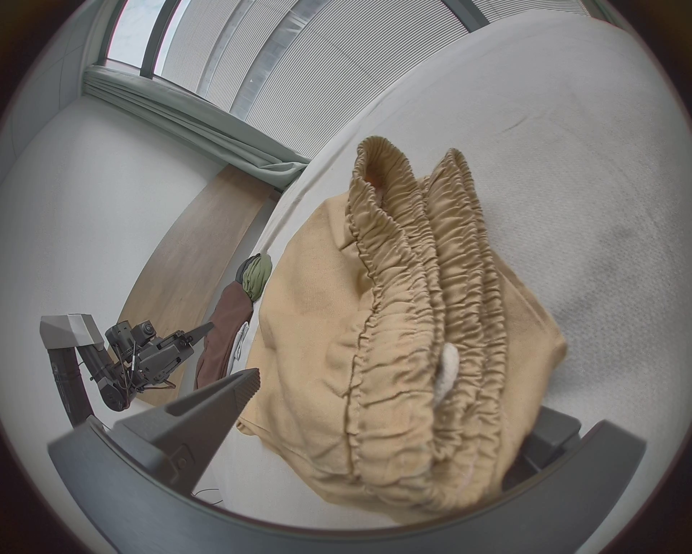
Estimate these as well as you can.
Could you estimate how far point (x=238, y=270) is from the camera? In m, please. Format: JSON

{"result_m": 0.54}

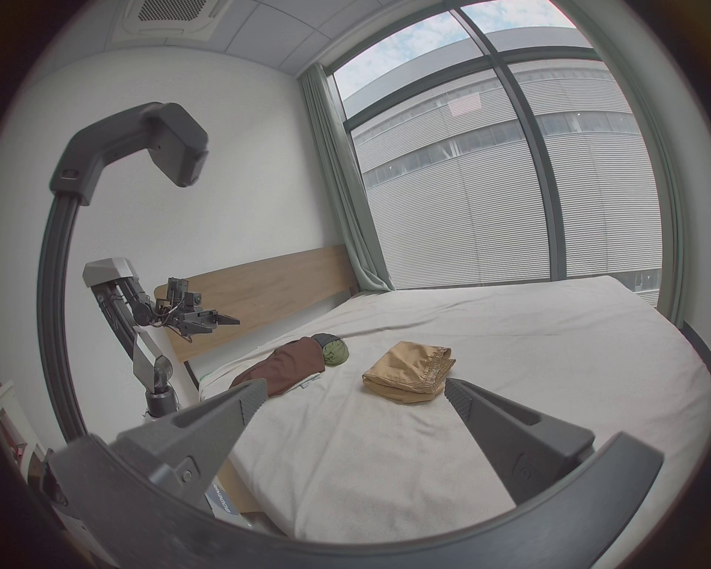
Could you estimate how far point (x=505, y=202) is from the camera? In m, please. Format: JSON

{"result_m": 1.04}

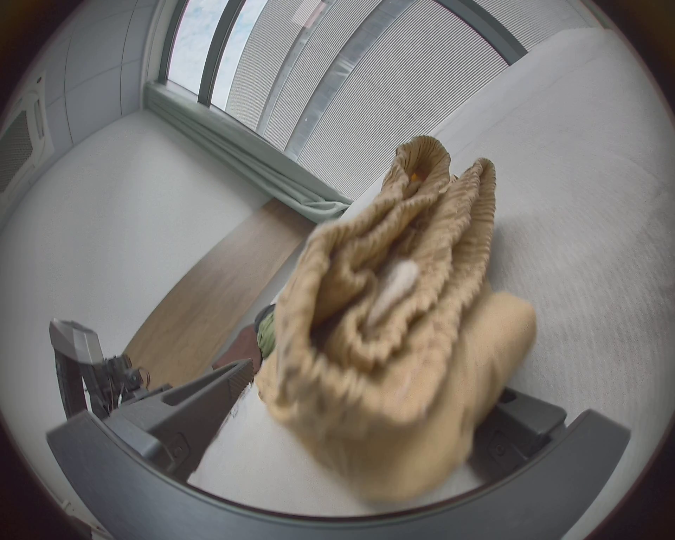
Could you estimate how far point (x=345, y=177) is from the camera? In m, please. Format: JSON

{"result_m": 1.08}

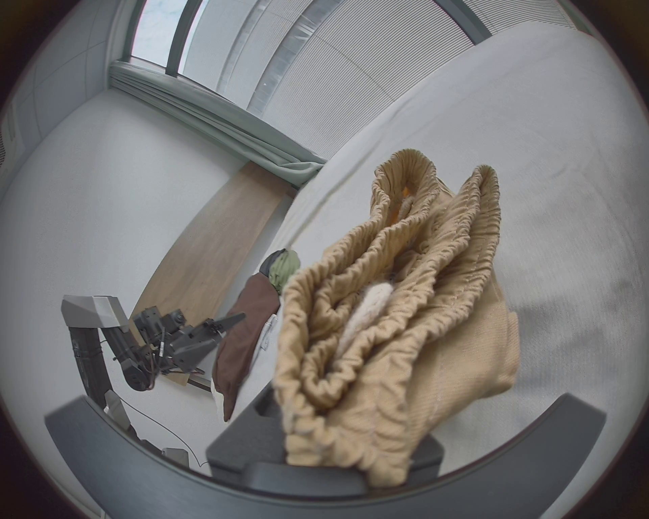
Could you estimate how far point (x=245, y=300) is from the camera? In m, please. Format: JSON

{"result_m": 0.50}

